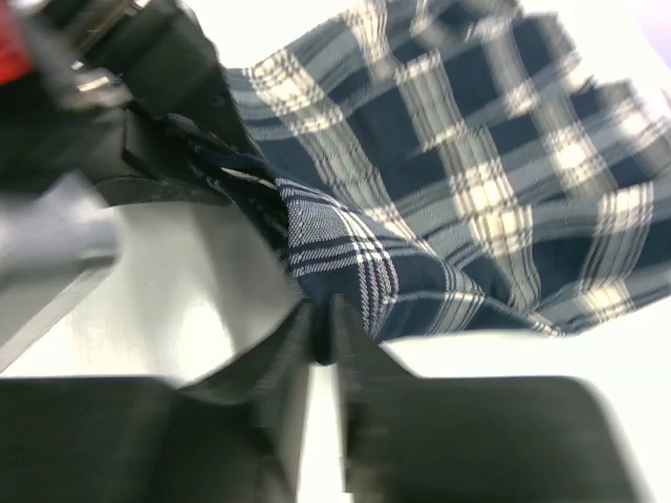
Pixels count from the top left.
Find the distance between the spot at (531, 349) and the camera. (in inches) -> 10.8 inches.
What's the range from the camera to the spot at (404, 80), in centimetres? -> 26.0 centimetres.
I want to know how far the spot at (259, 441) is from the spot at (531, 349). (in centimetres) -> 24.3 centimetres.
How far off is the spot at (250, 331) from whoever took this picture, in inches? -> 8.8 inches.
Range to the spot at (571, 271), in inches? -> 10.3 inches.
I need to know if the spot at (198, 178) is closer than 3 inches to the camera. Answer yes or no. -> No.
